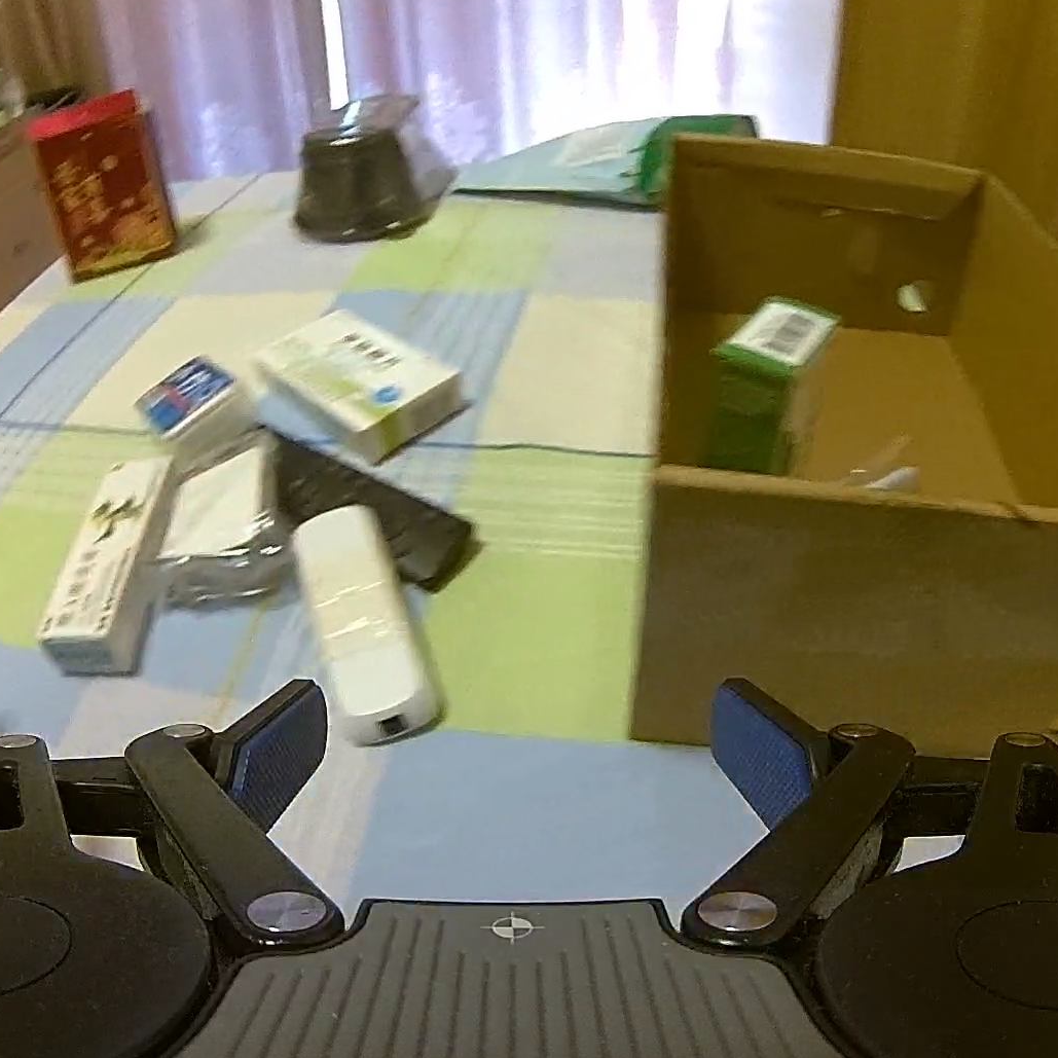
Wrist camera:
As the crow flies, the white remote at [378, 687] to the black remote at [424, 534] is 8.7 cm.
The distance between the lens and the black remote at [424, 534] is 34.8 cm.
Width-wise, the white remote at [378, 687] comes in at 3.8 cm.
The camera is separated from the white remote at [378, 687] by 28.3 cm.
